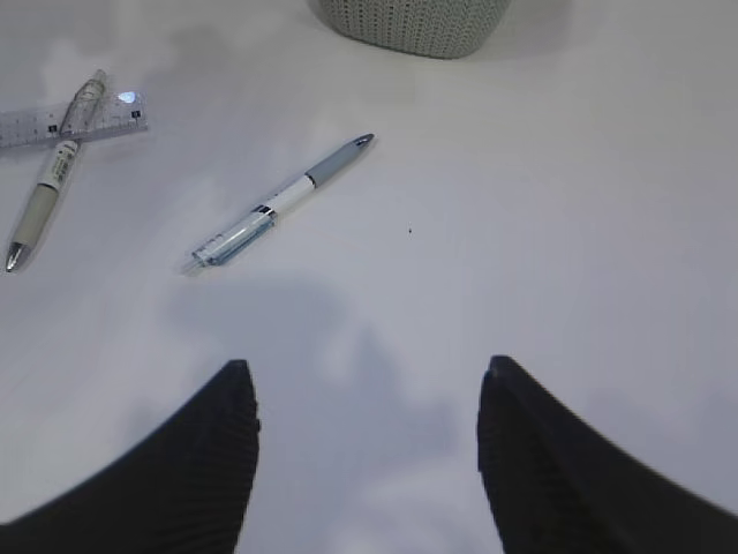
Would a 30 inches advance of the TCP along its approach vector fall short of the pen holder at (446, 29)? No
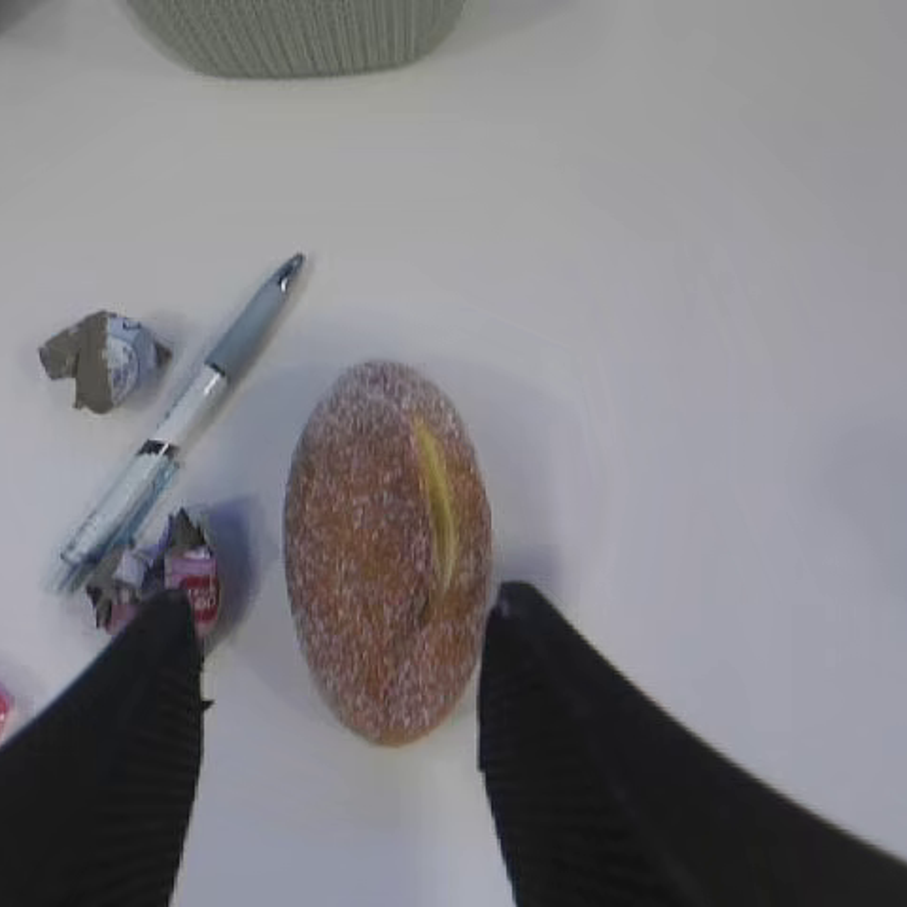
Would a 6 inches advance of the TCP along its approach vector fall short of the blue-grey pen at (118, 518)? Yes
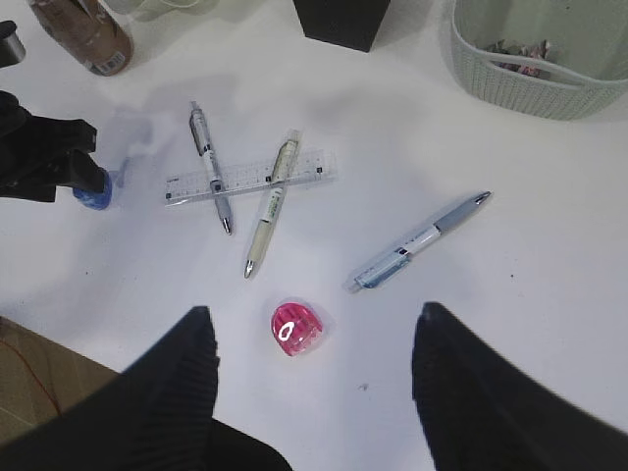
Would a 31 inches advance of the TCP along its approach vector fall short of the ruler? No
